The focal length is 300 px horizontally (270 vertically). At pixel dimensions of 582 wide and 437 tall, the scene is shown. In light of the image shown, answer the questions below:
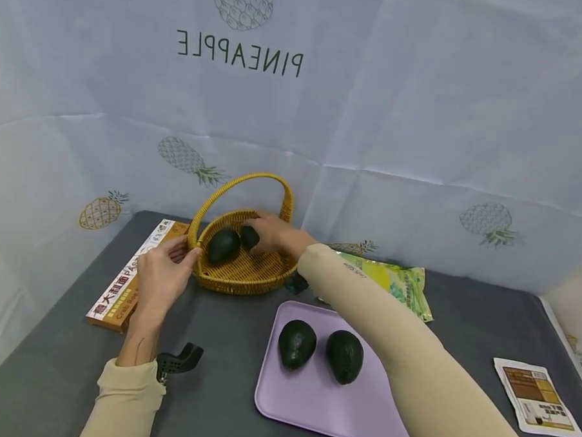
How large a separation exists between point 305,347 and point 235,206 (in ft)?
1.222

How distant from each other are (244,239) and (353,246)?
0.864 ft

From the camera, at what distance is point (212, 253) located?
2.015 feet

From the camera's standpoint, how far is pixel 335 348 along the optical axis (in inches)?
19.58

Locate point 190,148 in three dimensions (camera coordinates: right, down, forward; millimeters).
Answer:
(-195, -151, 565)

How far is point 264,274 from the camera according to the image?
25.23 inches

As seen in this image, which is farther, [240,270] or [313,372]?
[240,270]

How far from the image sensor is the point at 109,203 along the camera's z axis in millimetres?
682

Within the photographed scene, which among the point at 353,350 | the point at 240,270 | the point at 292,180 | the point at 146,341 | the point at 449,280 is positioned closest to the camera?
the point at 146,341

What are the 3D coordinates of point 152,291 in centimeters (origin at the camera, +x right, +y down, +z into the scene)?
(-18.9, 11.0, 39.4)

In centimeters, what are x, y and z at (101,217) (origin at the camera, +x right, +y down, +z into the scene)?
(-46.6, -0.4, 69.9)

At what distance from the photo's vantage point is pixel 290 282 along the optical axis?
19.77 inches

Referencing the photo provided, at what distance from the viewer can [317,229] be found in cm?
68.4

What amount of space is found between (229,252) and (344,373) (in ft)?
1.082

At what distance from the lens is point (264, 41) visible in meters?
0.408

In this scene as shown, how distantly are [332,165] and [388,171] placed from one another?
0.102m

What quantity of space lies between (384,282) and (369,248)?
0.103 metres

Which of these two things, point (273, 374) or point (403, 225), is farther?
point (403, 225)

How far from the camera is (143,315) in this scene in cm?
38.4

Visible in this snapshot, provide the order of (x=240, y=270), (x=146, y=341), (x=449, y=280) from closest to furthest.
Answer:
(x=146, y=341) → (x=240, y=270) → (x=449, y=280)

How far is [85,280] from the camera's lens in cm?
56.6

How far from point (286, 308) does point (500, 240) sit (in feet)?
1.547

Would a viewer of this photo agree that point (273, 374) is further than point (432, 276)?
No
